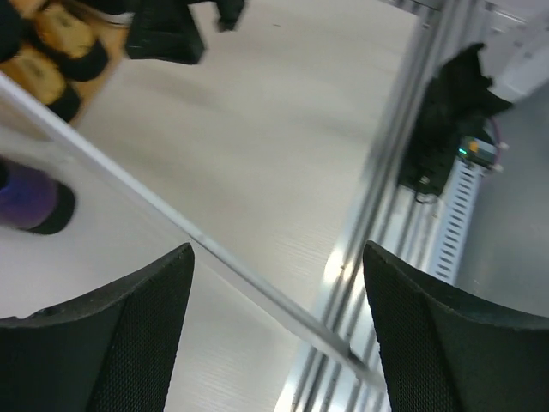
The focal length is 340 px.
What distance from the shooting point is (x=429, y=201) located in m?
0.484

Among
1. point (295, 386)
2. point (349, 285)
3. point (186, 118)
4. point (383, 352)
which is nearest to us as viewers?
point (383, 352)

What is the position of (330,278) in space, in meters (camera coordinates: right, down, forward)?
(0.068, 0.094, 0.445)

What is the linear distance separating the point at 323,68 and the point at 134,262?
407 mm

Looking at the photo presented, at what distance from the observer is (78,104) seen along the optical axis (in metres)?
0.459

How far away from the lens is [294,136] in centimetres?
50.0

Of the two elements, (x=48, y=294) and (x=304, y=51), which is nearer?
(x=48, y=294)

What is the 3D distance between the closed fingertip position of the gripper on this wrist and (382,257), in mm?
47

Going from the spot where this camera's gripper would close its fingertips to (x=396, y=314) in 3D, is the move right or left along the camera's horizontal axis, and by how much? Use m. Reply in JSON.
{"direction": "right", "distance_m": 0.038}

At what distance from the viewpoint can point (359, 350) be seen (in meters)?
0.423

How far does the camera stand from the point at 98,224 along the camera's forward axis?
0.438 m

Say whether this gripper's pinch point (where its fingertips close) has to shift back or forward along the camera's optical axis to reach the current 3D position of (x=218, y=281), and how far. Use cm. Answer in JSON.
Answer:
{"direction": "forward", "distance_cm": 28.4}

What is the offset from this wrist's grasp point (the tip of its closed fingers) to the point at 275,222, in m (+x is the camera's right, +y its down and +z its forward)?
(-0.004, 0.002, 0.312)

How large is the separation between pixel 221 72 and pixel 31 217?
326 millimetres

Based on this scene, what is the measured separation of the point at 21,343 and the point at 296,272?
0.403m

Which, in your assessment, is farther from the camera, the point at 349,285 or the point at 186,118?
the point at 186,118

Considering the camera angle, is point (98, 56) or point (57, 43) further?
point (98, 56)

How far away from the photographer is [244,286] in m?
0.431

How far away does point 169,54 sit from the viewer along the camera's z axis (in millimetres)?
275

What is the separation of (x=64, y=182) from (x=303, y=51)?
406mm

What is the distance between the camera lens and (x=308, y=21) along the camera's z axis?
56.4 centimetres

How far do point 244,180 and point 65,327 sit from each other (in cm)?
41.7

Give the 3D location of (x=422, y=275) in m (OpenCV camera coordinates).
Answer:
(0.044, 0.021, 0.104)

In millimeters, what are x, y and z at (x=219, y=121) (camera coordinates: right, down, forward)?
(-89, -127, 497)

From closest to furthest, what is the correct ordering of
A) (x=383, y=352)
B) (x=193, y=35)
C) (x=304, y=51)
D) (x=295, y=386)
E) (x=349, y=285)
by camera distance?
(x=383, y=352) → (x=193, y=35) → (x=295, y=386) → (x=349, y=285) → (x=304, y=51)

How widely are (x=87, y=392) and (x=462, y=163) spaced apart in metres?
0.553

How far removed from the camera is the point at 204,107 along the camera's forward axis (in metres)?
0.501
